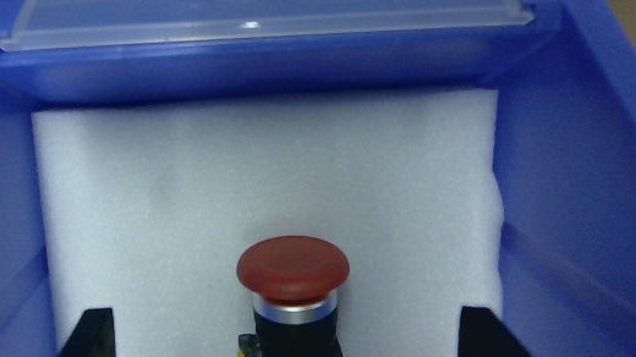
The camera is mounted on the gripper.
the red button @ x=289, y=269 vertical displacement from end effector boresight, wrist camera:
0.5 cm up
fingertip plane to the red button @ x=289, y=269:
2.4 cm
